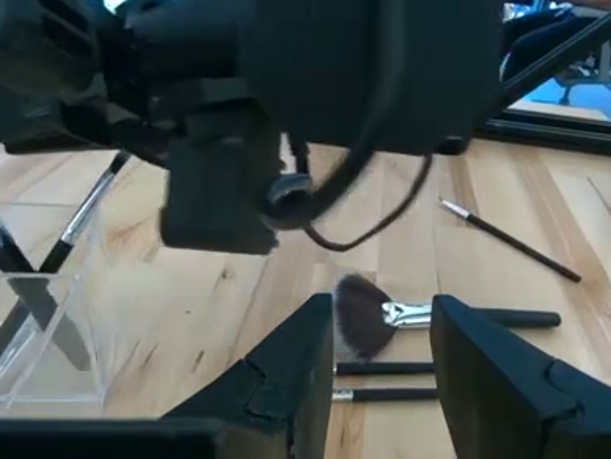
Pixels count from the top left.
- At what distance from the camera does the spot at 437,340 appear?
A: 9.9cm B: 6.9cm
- A
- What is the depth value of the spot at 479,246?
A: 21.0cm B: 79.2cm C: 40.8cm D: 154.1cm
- C
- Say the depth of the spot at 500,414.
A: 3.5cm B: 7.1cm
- B
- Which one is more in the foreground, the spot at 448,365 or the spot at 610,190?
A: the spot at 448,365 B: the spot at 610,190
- A
